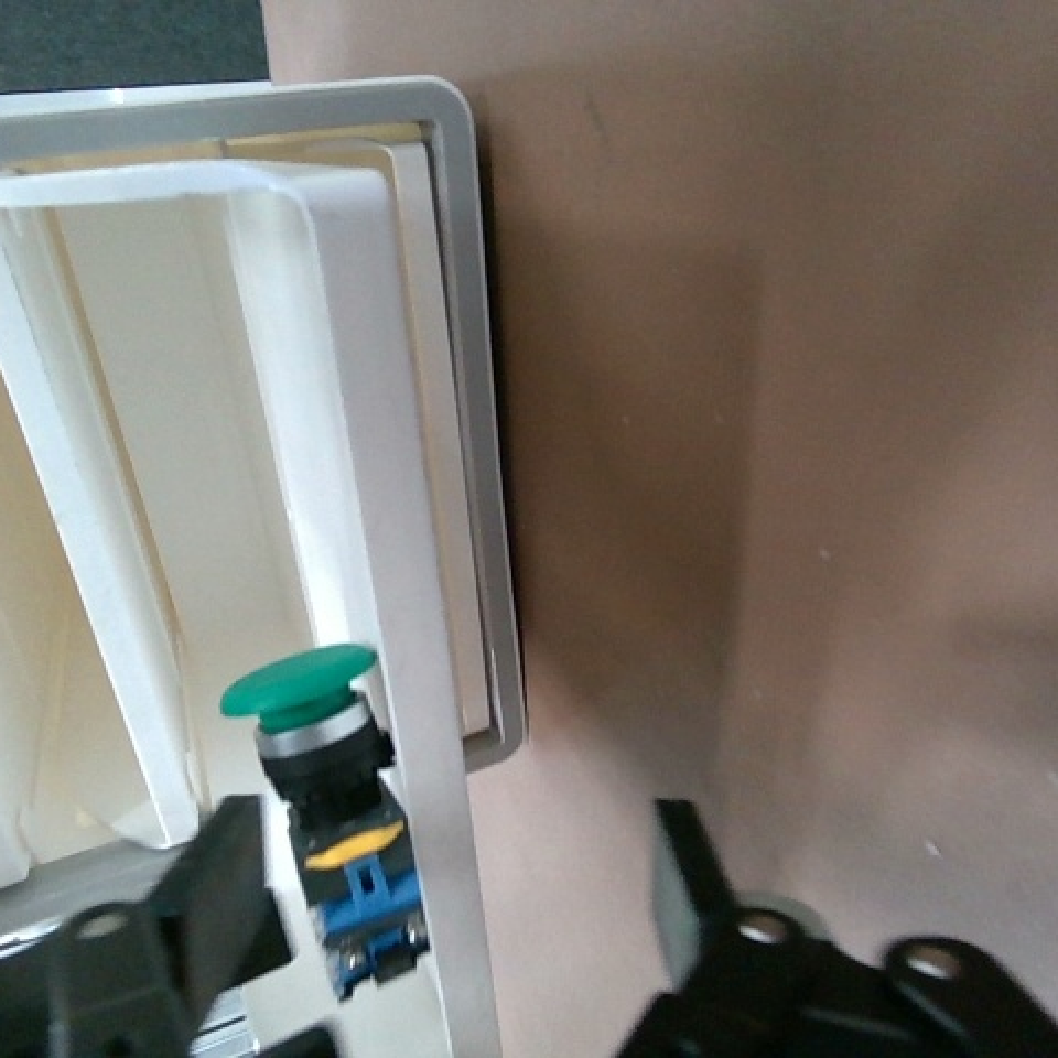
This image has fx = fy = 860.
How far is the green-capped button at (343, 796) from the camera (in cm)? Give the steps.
Physical size: about 8.3 cm
Edges: (289, 658), (411, 968)
Apparent size = sqrt((411 - 289)^2 + (968 - 658)^2) = 333 px
Distance from the camera = focal length * physical size / apparent size = 860 * 8.3 / 333 = 21.4 cm
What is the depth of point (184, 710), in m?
0.367
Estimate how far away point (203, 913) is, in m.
0.124
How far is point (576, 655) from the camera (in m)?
0.317
